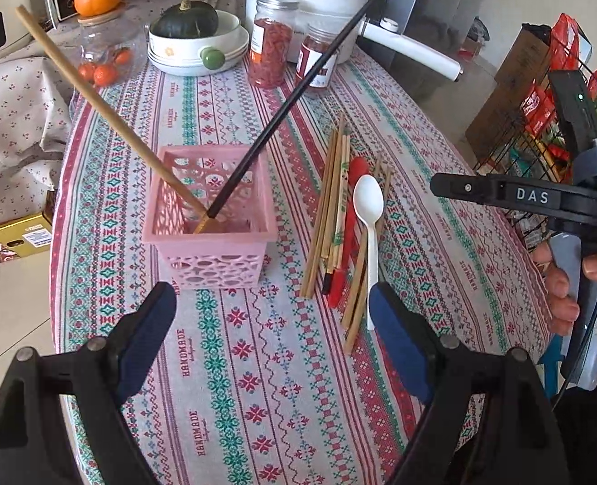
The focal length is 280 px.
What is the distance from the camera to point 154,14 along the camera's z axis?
36.1 centimetres

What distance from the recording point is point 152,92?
0.327 metres

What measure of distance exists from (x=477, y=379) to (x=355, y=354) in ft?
0.580

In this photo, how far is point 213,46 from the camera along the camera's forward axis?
1.015 feet

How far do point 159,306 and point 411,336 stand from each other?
8.9cm

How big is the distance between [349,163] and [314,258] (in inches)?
5.42

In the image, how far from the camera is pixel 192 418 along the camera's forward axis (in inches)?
6.97

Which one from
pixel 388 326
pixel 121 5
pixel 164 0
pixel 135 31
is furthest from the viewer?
pixel 164 0

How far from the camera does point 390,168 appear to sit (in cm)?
34.8

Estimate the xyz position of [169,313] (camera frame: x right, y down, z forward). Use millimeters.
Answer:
(-51, 30, 102)

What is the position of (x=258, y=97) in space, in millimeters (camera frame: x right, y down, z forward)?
(-56, -210, 362)

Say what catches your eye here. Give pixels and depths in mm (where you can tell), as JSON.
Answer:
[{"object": "pink perforated basket", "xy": [211, 217]}, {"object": "black chopstick", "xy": [286, 107], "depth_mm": 163}, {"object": "dark squash", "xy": [193, 32], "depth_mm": 296}, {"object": "wooden chopstick", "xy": [102, 109]}, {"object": "white plastic spoon", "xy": [370, 222], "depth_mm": 281}]

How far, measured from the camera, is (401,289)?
26.9 centimetres

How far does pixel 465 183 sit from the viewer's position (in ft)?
0.586

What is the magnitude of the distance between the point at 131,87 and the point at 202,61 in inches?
5.31

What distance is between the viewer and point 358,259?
268 millimetres

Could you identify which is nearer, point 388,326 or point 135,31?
point 388,326

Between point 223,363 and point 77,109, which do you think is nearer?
point 223,363
